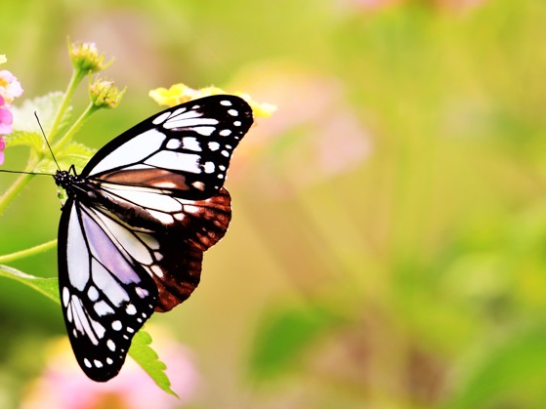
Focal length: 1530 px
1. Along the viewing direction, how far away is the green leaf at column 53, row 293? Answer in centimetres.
38.2 cm
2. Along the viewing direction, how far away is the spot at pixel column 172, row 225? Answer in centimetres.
39.2 cm
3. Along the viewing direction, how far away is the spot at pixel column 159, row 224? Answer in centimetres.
39.3 cm
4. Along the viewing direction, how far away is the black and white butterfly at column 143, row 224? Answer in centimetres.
39.4 cm
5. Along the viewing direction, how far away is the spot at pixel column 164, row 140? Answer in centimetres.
39.7 cm
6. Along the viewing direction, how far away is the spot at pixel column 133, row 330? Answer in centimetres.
37.5 cm
